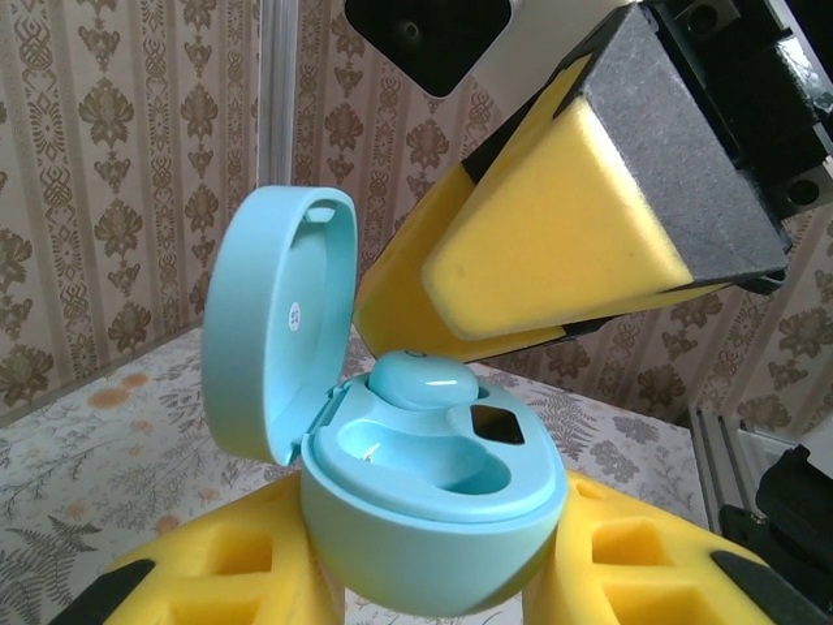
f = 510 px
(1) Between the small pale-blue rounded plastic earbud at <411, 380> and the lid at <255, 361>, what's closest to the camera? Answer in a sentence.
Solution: Out of the small pale-blue rounded plastic earbud at <411, 380> and the lid at <255, 361>, closest to the camera is the lid.
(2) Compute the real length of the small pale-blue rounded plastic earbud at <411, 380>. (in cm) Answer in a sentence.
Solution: End to end, the small pale-blue rounded plastic earbud at <411, 380> spans about 2.0 centimeters.
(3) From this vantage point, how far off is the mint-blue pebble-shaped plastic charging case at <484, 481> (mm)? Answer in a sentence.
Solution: The range from the camera to the mint-blue pebble-shaped plastic charging case at <484, 481> is 71 millimeters.
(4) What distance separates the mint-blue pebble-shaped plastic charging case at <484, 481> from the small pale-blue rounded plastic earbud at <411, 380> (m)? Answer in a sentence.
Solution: Measured in 3D, the distance from the mint-blue pebble-shaped plastic charging case at <484, 481> to the small pale-blue rounded plastic earbud at <411, 380> is 0.024 meters.
